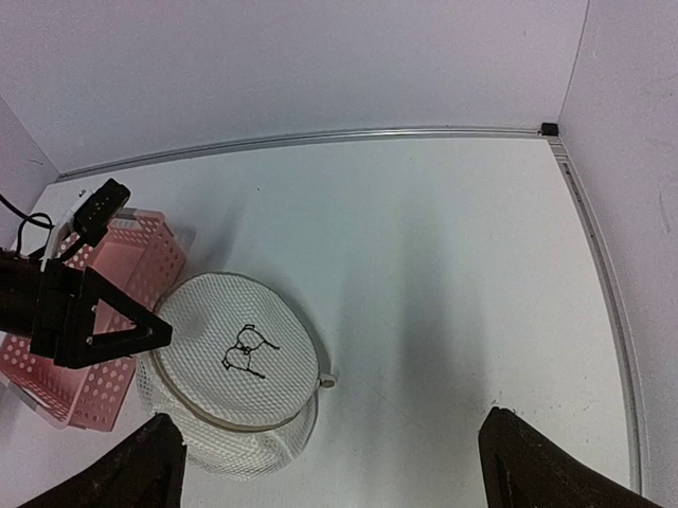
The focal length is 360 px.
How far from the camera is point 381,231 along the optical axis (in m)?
0.455

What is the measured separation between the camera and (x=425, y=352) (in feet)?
1.176

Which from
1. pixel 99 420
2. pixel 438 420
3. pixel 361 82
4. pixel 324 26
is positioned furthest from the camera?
pixel 361 82

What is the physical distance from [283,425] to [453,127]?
1.714 ft

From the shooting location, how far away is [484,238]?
423 millimetres

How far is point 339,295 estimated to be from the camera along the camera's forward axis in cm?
41.4

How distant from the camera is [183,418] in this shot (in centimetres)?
25.2

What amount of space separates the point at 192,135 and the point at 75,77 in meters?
0.284

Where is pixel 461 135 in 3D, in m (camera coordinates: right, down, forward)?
(0.213, -0.196, 0.551)

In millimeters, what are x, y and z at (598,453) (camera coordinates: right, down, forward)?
(267, 199, 258)

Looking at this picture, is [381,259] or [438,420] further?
[381,259]

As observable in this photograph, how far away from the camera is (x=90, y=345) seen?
0.196 m

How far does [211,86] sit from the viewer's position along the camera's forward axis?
557 millimetres

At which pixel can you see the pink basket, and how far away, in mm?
[143, 259], 393 mm

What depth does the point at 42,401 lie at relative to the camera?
1.075ft

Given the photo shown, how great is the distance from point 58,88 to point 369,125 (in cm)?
64.4

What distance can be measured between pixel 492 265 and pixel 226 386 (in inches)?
12.49

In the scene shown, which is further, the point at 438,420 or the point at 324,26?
the point at 324,26
